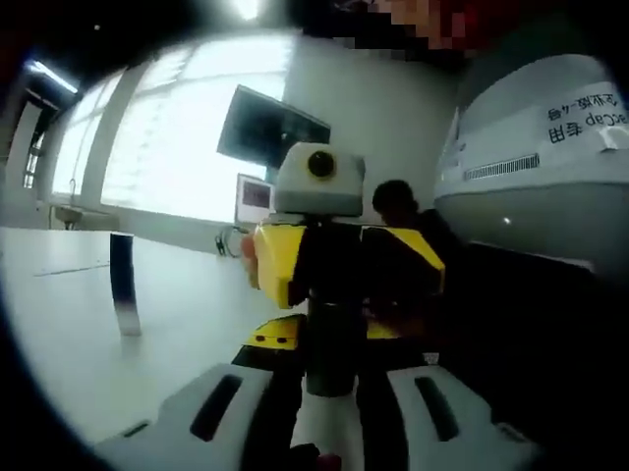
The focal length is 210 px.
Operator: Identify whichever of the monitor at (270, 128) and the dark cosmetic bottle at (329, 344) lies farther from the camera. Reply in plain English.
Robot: Checking the monitor at (270, 128) against the dark cosmetic bottle at (329, 344), the farther from the camera turns out to be the monitor.
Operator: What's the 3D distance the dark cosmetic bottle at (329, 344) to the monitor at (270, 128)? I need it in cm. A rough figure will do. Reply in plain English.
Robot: Between the dark cosmetic bottle at (329, 344) and the monitor at (270, 128), the distance is 104 cm.
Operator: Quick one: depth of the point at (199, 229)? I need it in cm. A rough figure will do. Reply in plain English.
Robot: From the lens, the point at (199, 229) is about 122 cm away.
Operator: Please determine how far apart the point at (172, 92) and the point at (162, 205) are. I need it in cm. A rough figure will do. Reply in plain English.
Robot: The point at (172, 92) and the point at (162, 205) sit about 113 cm from each other.
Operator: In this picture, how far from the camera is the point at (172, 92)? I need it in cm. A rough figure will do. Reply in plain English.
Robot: The picture puts the point at (172, 92) at a depth of 128 cm.
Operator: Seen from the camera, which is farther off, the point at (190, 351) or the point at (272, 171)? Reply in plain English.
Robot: Checking the point at (190, 351) against the point at (272, 171), the farther from the camera turns out to be the point at (272, 171).
